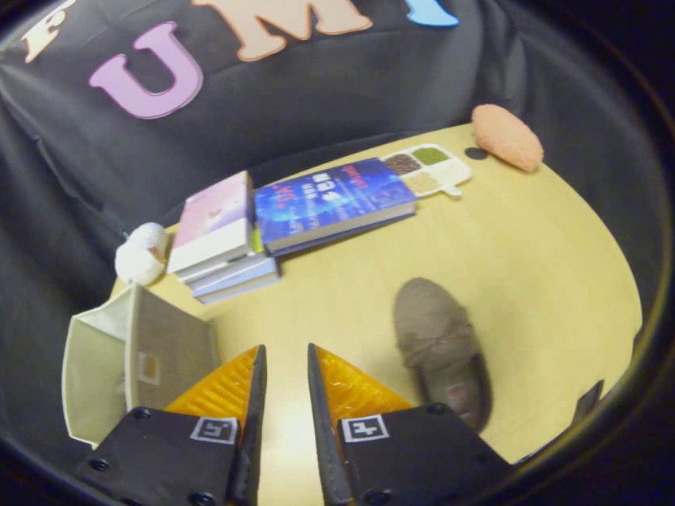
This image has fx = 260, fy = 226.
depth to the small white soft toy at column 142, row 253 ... 48 centimeters
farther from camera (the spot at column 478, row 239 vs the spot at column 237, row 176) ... the spot at column 237, row 176
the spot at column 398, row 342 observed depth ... 31 centimeters
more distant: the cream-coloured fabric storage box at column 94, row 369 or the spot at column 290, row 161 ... the spot at column 290, row 161
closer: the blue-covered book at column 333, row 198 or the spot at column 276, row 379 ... the spot at column 276, row 379
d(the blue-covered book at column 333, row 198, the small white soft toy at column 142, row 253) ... 45 centimeters
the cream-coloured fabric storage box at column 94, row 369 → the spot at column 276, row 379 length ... 32 centimeters
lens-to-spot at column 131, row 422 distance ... 4 centimeters
